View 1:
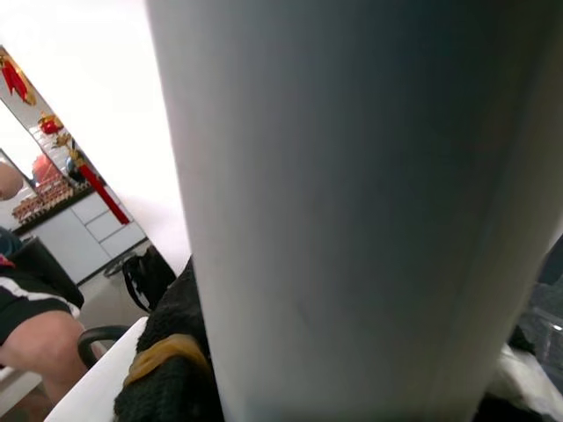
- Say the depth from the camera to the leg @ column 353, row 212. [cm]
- 5.4 cm
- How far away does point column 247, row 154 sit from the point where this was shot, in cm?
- 6.9 cm
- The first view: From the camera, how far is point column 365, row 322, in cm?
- 6.5 cm
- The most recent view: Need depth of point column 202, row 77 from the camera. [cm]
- 6.4 cm
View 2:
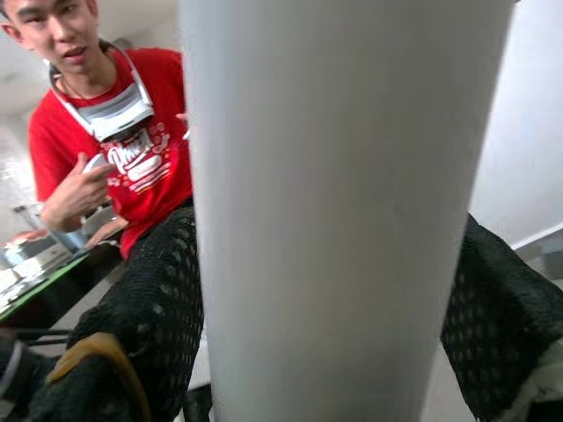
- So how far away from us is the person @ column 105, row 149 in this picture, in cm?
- 92.5 cm
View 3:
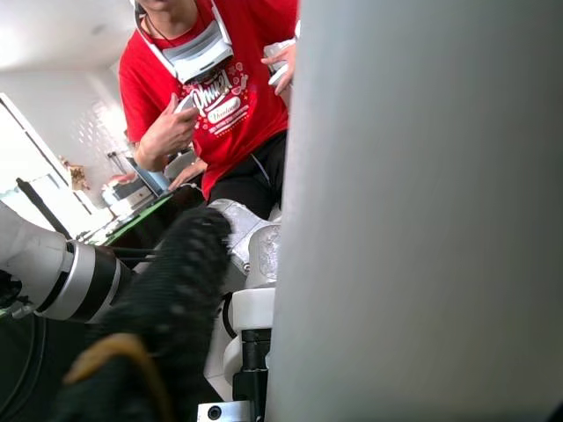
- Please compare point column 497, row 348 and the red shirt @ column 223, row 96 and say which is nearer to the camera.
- point column 497, row 348
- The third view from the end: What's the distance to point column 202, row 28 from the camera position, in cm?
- 6.1 cm
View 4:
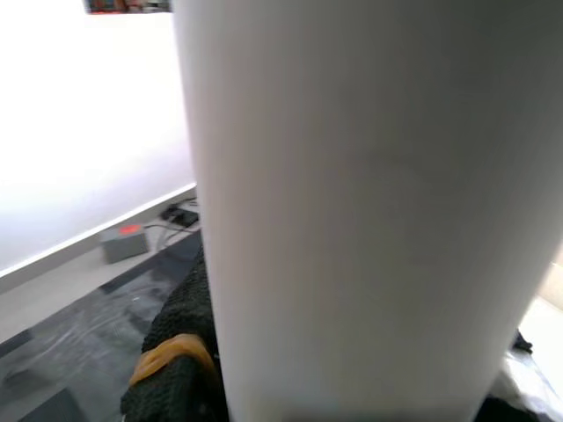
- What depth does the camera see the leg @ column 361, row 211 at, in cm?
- 4.9 cm
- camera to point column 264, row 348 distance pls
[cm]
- 6.3 cm
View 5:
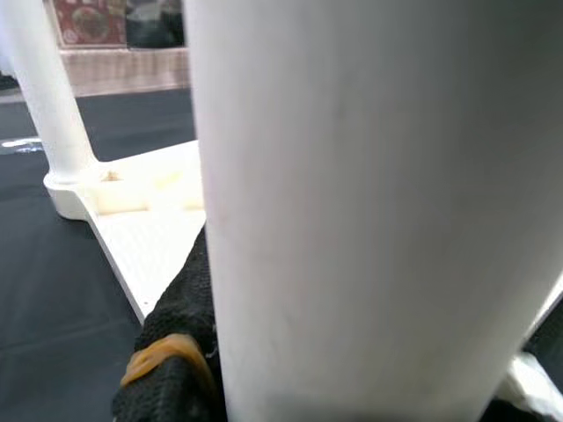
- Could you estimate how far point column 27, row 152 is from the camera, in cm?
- 42.7 cm
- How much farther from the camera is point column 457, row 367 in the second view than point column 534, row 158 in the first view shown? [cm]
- 2.4 cm
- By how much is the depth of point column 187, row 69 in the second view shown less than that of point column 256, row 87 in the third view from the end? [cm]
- 89.8 cm
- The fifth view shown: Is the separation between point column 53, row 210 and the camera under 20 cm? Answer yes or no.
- no
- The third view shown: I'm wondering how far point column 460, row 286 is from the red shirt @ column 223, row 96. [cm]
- 96.8 cm
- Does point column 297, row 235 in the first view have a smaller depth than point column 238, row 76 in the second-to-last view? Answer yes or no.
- no
